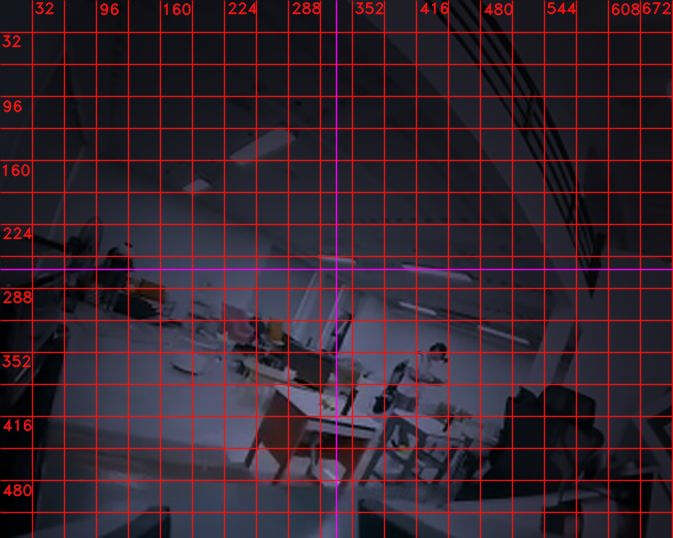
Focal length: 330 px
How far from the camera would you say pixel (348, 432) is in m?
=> 1.79
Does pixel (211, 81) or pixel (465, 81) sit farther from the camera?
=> pixel (211, 81)
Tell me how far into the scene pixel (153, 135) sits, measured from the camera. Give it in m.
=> 4.28
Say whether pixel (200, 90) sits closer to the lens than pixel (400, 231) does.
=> yes
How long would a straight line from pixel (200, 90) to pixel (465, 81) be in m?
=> 2.34
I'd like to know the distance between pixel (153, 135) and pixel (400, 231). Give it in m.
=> 3.73
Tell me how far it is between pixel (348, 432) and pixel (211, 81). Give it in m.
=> 3.15
